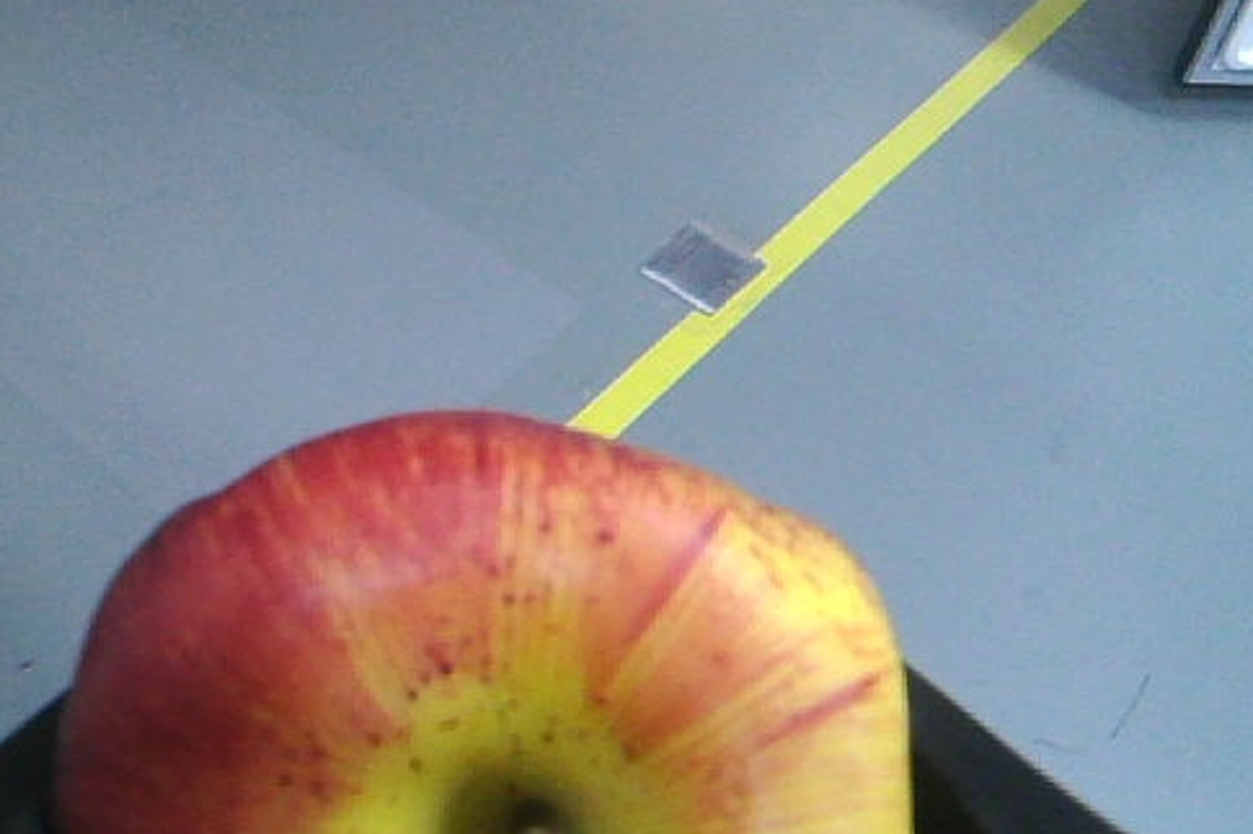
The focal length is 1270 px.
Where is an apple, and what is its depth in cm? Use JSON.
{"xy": [484, 734], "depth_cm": 9.3}
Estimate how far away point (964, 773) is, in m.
0.10
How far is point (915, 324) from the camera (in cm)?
155.5
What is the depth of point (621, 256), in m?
1.64
